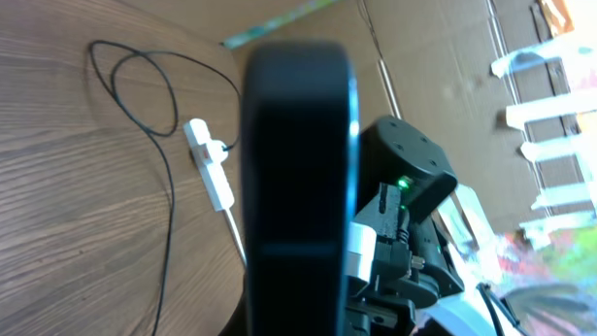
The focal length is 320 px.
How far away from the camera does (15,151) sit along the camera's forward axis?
1.191 feet

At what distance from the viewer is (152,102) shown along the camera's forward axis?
61.4cm

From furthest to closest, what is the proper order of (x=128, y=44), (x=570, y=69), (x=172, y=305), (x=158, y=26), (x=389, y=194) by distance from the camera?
(x=570, y=69) > (x=158, y=26) > (x=128, y=44) > (x=172, y=305) > (x=389, y=194)

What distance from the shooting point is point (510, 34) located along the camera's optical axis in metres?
0.838

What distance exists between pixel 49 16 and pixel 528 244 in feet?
3.983

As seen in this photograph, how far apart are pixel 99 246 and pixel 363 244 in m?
0.422

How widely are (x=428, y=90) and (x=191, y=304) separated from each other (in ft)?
2.682

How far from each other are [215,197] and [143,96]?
0.250 meters

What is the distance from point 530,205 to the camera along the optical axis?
89.0 centimetres

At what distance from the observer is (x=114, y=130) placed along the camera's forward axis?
0.506 metres

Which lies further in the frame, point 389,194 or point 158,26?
point 158,26

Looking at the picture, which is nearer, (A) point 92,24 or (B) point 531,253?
(A) point 92,24

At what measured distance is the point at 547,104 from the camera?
2.748ft

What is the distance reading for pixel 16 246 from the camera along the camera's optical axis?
336 mm

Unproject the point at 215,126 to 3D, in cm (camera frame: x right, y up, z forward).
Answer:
(-21.3, 10.7, 81.5)

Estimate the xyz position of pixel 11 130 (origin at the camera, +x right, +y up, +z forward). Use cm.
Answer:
(-34.0, 4.4, 36.7)

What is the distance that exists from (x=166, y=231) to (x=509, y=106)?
35.91 inches

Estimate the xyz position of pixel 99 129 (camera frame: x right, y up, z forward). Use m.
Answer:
(-0.307, 0.059, 0.481)

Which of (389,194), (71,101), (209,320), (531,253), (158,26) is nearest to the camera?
(209,320)

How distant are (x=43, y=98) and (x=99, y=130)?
8.2cm

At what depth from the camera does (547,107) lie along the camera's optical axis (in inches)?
33.03

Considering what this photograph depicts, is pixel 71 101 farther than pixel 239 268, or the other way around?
pixel 239 268

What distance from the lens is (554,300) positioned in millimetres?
915
